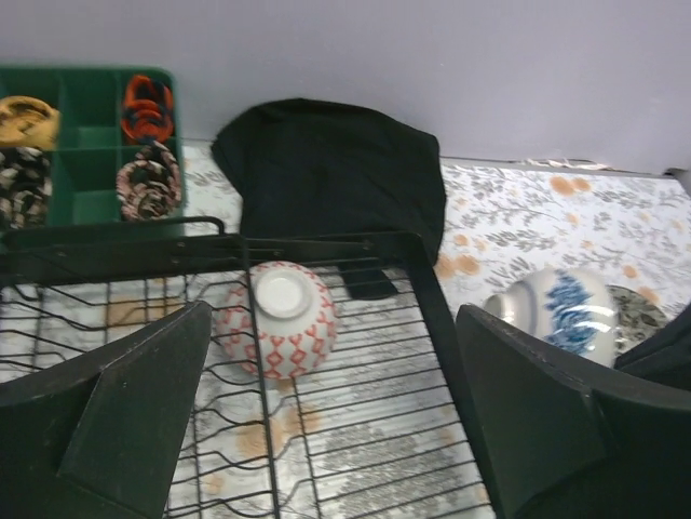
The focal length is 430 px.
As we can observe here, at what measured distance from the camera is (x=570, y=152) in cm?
70.4

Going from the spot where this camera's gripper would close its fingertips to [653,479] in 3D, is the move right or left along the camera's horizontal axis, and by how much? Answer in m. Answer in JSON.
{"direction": "right", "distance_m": 0.046}

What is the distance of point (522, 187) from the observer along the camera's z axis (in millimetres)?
636

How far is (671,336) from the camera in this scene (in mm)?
236

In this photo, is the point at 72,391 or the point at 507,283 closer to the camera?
the point at 72,391

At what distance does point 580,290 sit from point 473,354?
0.182 m

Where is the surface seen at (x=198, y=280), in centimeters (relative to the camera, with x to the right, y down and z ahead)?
(-14.8, 1.8, 45.0)

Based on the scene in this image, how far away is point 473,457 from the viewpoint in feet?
1.294

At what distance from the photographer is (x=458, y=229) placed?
0.563 metres

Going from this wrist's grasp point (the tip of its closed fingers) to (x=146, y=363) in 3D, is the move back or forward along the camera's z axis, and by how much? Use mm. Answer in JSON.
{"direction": "back", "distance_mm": 47}

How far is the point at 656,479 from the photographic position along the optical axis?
0.058m

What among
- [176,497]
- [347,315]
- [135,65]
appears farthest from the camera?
[135,65]

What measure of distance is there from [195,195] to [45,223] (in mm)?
158

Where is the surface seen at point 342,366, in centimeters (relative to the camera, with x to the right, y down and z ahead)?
(0.6, 10.4, 42.9)

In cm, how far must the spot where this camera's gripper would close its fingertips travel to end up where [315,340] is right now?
23.0

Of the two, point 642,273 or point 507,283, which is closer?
point 507,283

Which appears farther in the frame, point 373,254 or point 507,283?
point 507,283

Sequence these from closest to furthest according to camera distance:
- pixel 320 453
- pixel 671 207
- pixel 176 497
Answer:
pixel 176 497
pixel 320 453
pixel 671 207

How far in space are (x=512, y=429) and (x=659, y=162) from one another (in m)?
0.861

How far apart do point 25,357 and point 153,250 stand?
0.147m

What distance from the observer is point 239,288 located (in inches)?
14.82

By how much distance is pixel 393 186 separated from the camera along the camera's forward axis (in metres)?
0.523

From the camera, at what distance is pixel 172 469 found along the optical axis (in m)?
0.118

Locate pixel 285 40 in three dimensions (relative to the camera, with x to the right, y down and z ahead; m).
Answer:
(-0.060, -0.259, 0.491)

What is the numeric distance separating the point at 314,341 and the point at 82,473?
0.297 m

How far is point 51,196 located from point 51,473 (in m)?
0.405

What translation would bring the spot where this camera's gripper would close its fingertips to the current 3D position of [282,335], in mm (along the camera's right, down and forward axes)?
(-45, 43, 210)
